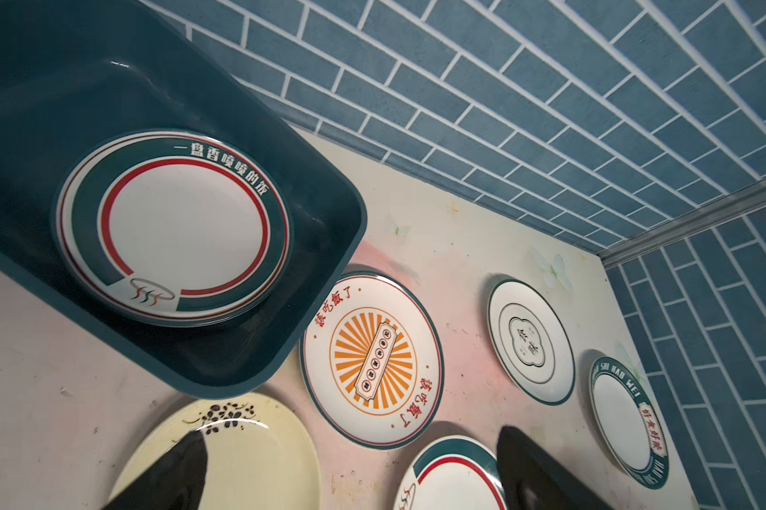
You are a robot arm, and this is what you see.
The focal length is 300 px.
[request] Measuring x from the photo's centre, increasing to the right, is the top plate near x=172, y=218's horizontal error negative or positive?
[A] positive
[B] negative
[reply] B
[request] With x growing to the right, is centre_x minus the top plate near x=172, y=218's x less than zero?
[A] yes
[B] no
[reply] B
